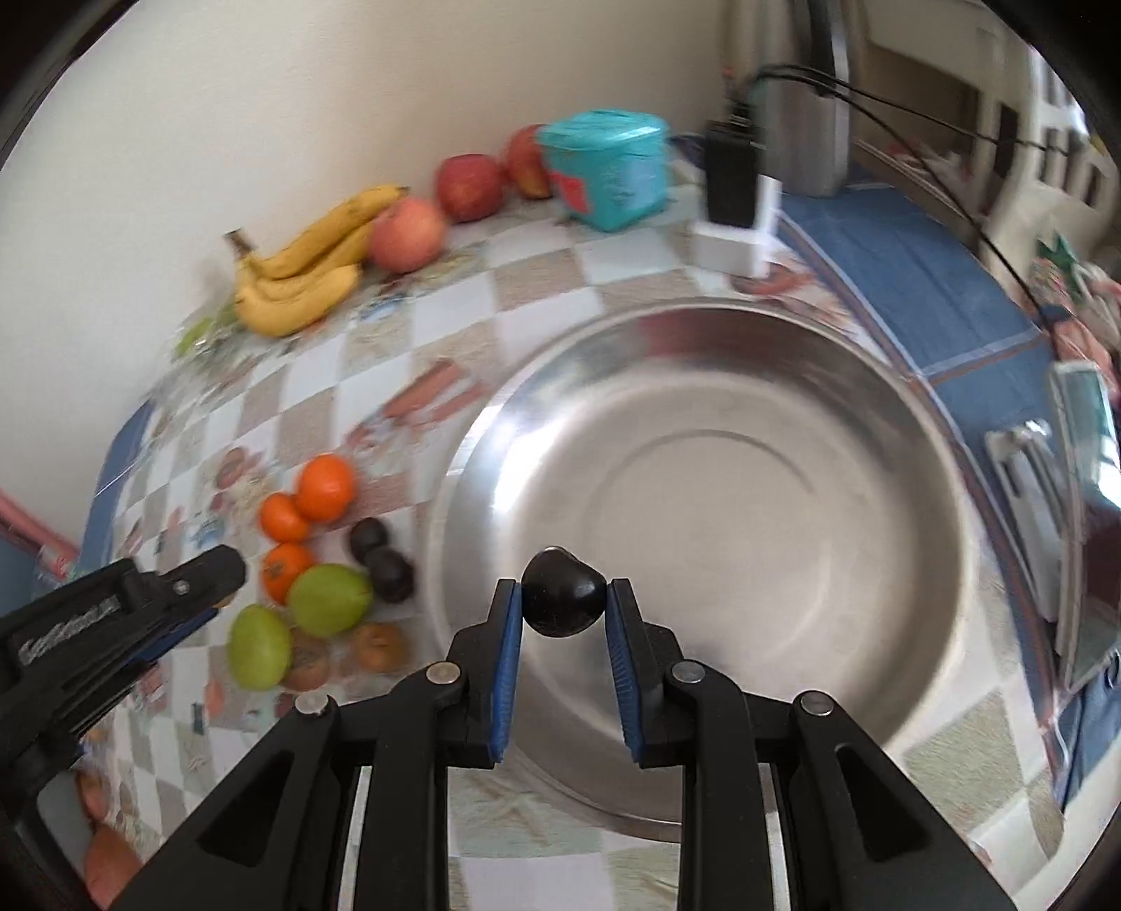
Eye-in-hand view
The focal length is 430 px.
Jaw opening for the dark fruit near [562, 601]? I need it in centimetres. Around 2.6 centimeters across.
